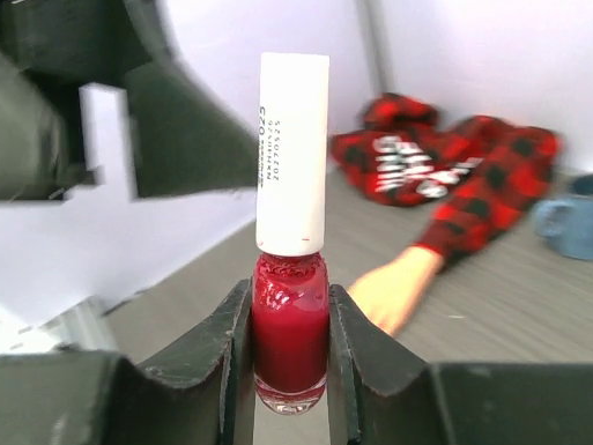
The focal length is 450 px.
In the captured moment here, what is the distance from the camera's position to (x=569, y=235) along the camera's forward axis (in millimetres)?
556

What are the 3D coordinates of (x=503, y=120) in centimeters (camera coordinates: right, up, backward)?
(35.3, 17.3, -77.0)

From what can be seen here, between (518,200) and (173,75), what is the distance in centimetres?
60.3

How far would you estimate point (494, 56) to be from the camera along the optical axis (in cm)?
74.3

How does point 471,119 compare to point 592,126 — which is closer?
point 592,126

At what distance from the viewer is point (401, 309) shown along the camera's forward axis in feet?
1.831

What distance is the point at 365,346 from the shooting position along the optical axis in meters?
0.090

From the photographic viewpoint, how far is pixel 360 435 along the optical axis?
0.227 ft

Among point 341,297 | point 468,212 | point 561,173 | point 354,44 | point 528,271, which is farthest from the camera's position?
point 354,44

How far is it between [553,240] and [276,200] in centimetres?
58.4

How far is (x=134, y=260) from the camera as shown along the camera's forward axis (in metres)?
0.837

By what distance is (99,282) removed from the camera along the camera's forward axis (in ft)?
2.679

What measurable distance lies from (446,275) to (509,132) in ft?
0.934

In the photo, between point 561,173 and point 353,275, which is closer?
point 353,275

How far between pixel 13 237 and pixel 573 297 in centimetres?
79.9

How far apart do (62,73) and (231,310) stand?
13.4 cm

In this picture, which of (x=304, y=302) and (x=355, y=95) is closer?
(x=304, y=302)

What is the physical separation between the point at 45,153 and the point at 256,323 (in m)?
0.060

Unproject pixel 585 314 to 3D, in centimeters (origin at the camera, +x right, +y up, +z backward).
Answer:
(32.8, -10.5, -50.2)

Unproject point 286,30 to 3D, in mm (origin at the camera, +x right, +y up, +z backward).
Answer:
(-19, 346, -829)

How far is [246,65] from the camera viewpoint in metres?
0.814

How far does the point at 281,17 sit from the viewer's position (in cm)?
81.6

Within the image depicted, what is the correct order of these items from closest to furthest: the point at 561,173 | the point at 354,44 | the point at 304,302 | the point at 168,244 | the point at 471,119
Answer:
the point at 304,302
the point at 561,173
the point at 471,119
the point at 168,244
the point at 354,44
